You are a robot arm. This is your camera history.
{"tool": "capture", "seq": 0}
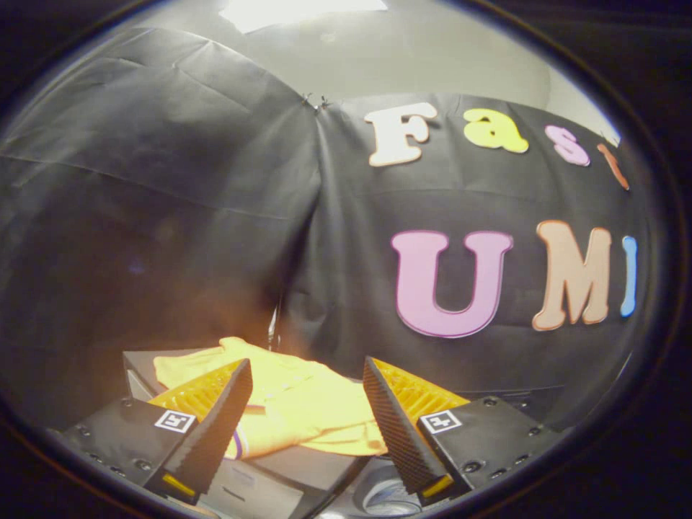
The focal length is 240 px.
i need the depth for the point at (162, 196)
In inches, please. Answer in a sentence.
From the lens, the point at (162, 196) is about 13.9 inches away.
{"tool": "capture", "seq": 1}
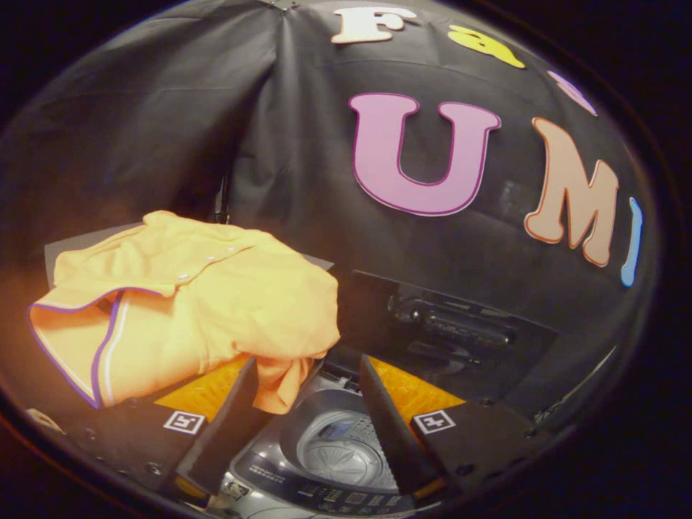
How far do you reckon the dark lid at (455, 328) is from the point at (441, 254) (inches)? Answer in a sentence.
As the crow flies, the dark lid at (455, 328) to the point at (441, 254) is 8.8 inches.
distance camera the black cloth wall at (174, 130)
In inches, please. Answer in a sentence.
The estimated depth of the black cloth wall at (174, 130) from the camera is 13.0 inches.
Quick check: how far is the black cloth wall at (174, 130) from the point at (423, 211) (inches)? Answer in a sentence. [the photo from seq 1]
The Euclidean distance from the black cloth wall at (174, 130) to the point at (423, 211) measures 22.2 inches.
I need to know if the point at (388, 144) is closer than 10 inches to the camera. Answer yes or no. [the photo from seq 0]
No
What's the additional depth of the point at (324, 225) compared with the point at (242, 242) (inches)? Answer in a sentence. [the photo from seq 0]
Relative to the point at (242, 242), the point at (324, 225) is further back by 6.5 inches.
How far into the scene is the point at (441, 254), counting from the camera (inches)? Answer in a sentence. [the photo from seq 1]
In camera coordinates, the point at (441, 254) has a depth of 18.2 inches.
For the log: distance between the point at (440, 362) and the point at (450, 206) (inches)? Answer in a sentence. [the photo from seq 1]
Measured point to point, the point at (440, 362) and the point at (450, 206) are 12.5 inches apart.
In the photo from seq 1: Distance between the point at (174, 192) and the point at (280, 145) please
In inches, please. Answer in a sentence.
The distance of the point at (174, 192) from the point at (280, 145) is about 11.0 inches.
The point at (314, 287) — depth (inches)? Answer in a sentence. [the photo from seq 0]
The range from the camera to the point at (314, 287) is 25.9 inches.
